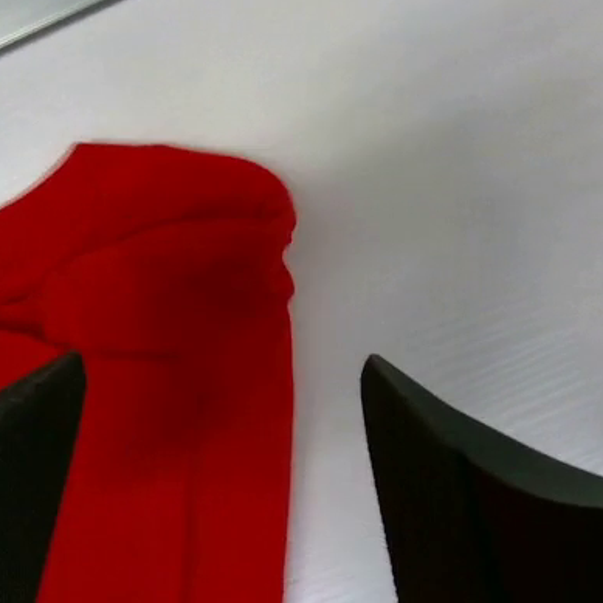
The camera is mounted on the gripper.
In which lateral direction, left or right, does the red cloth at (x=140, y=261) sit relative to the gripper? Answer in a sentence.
The lateral correction needed for the red cloth at (x=140, y=261) is to the left.

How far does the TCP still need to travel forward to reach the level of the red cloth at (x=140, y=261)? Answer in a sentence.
Ignoring sideways offset, the red cloth at (x=140, y=261) is ahead of the fingertips along the gripper's axis by 2.5 inches.

